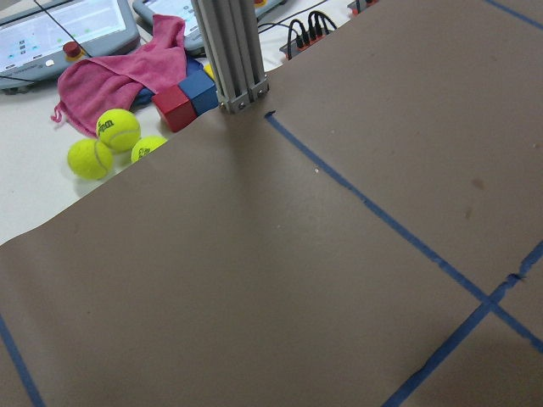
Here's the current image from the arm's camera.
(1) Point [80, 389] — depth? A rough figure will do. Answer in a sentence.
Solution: Point [80, 389] sits 39 cm from the camera.
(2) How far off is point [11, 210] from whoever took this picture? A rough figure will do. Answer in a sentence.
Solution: The range from the camera to point [11, 210] is 63 cm.
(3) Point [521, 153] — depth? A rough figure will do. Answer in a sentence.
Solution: The camera sees point [521, 153] at a depth of 47 cm.
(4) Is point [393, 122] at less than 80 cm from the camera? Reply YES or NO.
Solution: YES
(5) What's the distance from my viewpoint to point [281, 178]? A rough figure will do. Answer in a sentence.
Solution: From where the picture was taken, point [281, 178] is about 48 cm away.
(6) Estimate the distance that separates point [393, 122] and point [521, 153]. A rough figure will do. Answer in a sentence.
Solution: From point [393, 122] to point [521, 153] it is 15 cm.
